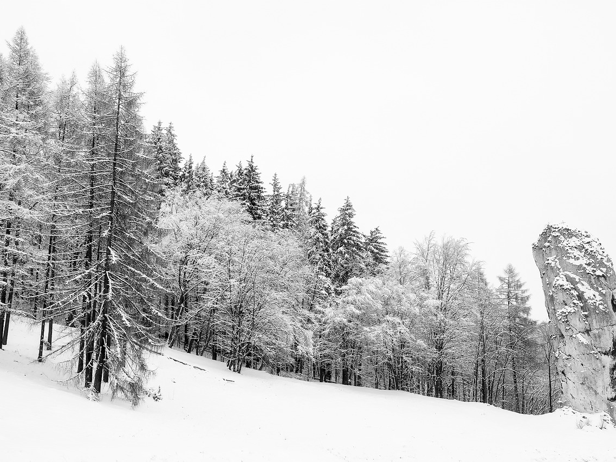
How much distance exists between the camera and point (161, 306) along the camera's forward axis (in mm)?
33124

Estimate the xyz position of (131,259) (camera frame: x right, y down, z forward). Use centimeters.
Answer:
(-803, 131, 1651)

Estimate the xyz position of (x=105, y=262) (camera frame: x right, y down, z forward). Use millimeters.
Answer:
(-8509, 1351, 15291)

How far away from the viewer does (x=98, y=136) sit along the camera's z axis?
52.7ft

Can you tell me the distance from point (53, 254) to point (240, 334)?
51.4 feet

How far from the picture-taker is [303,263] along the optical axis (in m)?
36.2

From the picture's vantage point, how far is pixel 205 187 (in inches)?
1878

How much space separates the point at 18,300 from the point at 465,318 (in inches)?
1229

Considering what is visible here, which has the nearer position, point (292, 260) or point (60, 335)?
point (60, 335)

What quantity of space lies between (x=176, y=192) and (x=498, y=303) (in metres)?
33.6

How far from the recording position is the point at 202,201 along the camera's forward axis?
34843mm

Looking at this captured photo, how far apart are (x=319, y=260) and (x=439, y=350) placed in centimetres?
1368

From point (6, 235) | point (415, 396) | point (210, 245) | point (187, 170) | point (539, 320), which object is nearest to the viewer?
point (6, 235)

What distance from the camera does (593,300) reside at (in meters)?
22.2

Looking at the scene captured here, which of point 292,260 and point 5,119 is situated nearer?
point 5,119

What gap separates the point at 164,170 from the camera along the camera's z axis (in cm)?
4615

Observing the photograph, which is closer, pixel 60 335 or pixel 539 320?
pixel 60 335

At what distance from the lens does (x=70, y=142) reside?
1667 cm

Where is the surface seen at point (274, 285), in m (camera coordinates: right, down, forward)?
(-2.91, 4.77, 31.30)

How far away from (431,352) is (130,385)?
2349cm

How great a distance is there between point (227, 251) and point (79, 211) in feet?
49.4

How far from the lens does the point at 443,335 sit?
29.2 meters

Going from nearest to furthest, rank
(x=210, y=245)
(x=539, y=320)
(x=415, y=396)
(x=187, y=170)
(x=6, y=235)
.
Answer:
(x=6, y=235)
(x=415, y=396)
(x=210, y=245)
(x=539, y=320)
(x=187, y=170)
